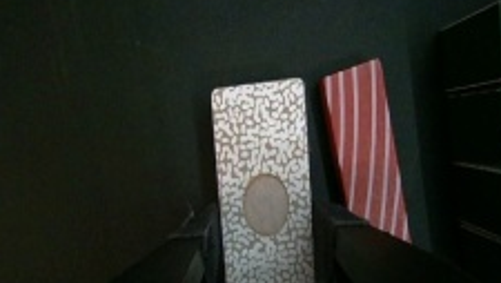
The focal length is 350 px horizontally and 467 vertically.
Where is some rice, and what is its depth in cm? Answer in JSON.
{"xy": [268, 197], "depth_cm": 13.6}
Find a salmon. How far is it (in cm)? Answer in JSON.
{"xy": [379, 152], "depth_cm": 14.6}
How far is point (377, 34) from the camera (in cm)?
15.7
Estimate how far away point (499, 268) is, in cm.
13.8
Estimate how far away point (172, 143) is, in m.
0.154
